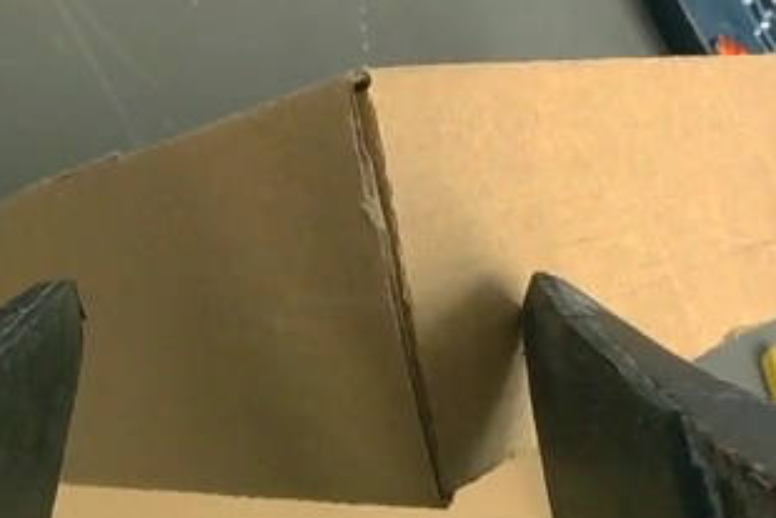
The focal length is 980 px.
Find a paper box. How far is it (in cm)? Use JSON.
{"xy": [304, 274], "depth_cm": 14.4}
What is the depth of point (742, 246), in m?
0.20
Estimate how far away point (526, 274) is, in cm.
15.2
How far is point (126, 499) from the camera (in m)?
0.29
